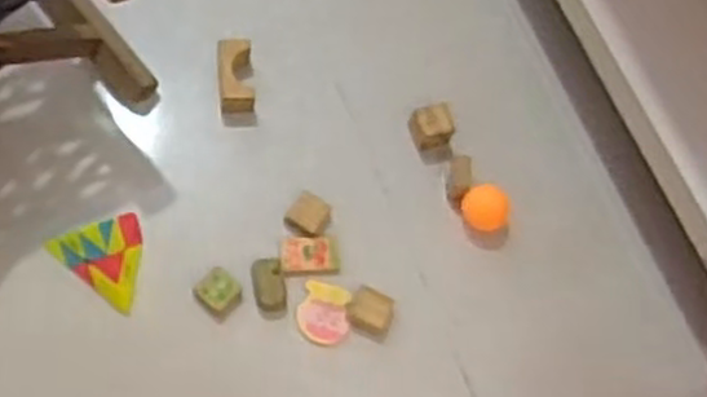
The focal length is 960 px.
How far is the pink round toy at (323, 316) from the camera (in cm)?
81.6
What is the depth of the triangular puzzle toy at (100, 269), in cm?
79.3
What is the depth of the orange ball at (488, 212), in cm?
84.4
